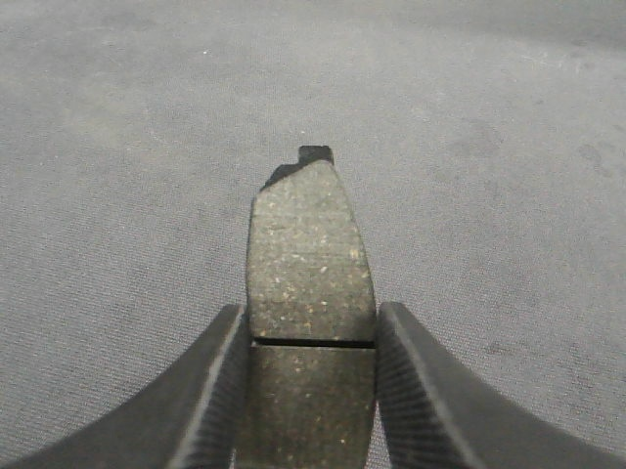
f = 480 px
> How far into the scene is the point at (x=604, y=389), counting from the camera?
The point at (x=604, y=389) sits about 12.3 in away.
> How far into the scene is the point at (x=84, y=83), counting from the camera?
The point at (x=84, y=83) sits about 20.4 in away.
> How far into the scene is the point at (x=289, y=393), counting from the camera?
The point at (x=289, y=393) sits about 5.0 in away.
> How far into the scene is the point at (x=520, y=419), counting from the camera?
The point at (x=520, y=419) sits about 2.8 in away.
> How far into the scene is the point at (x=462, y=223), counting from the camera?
The point at (x=462, y=223) sits about 15.8 in away.
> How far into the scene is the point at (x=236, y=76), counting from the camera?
The point at (x=236, y=76) sits about 21.0 in away.
